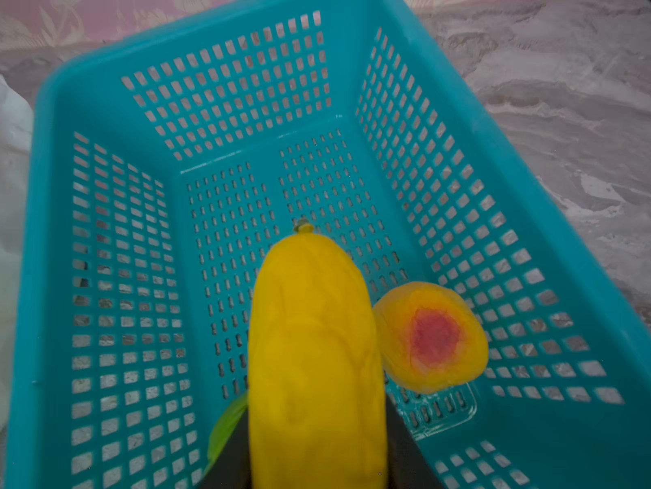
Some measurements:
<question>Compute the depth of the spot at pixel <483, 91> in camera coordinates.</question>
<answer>Roughly 0.30 metres.</answer>
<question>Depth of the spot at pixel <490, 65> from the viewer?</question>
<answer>Roughly 0.31 metres.</answer>
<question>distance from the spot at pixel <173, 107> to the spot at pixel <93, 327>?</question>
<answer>Roughly 0.19 metres.</answer>
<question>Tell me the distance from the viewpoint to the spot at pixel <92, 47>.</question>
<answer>Roughly 0.38 metres.</answer>
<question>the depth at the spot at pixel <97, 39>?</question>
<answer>Roughly 0.39 metres.</answer>
